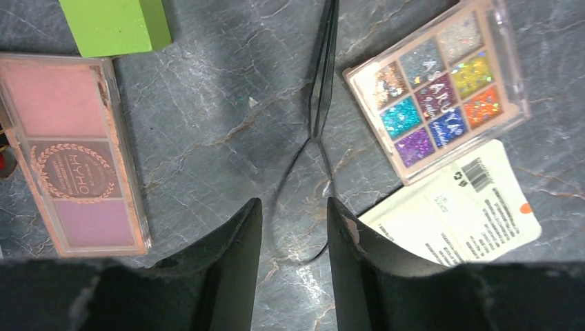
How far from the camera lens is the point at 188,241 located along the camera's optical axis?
17.8cm

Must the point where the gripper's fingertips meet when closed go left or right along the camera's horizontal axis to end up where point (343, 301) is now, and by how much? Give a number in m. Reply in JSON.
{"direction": "right", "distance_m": 0.017}

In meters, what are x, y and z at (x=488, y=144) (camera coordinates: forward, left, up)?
(0.165, -0.106, 0.012)

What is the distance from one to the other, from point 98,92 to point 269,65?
73 millimetres

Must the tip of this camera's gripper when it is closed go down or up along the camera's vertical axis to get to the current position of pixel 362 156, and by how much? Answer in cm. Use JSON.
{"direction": "up", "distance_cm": 2.4}

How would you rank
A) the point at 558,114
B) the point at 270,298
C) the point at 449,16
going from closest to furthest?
1. the point at 449,16
2. the point at 558,114
3. the point at 270,298

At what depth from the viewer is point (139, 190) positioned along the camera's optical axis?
157mm

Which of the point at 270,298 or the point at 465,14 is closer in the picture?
the point at 465,14

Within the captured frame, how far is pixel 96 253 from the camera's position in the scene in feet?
0.543

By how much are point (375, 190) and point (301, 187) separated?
1.73 inches

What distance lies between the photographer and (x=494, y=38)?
135mm

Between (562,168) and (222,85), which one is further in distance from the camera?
(562,168)

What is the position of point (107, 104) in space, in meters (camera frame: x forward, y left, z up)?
(0.126, 0.081, 0.026)

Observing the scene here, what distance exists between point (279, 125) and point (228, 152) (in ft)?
0.099

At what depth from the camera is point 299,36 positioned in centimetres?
13.0

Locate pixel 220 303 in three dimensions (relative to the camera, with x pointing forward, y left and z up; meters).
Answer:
(0.066, 0.017, -0.031)

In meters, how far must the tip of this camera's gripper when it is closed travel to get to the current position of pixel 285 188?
0.020

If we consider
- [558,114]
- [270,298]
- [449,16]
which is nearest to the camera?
[449,16]

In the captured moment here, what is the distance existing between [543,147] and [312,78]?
0.144 metres

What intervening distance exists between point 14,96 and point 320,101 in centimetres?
12.9

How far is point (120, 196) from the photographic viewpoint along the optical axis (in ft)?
0.486

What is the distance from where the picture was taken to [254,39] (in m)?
0.129

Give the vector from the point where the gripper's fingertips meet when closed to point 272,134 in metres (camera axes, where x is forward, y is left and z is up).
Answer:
(0.002, 0.010, 0.035)

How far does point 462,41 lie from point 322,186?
0.319 feet

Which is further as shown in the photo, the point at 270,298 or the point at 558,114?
the point at 270,298

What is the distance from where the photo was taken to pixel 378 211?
0.179 m

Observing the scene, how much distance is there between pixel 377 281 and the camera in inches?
2.19
